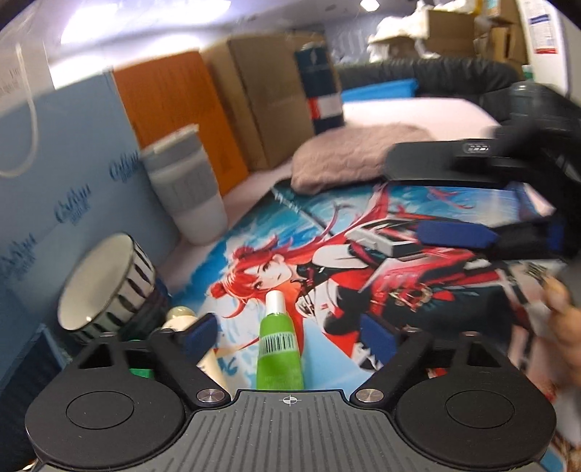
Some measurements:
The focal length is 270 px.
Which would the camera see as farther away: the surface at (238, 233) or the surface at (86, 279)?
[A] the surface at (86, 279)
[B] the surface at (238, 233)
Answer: [B]
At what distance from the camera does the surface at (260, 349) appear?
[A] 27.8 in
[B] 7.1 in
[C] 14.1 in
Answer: [B]
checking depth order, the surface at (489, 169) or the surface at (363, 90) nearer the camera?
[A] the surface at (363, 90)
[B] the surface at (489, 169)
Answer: [B]
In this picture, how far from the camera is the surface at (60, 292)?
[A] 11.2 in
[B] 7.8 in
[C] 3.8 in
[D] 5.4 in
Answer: [B]
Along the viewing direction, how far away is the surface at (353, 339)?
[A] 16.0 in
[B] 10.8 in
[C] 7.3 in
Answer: [C]
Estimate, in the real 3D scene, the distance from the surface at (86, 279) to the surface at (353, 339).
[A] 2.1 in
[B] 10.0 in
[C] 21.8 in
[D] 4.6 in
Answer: [B]
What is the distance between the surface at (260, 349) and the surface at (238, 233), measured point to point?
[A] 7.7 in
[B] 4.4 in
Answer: [A]
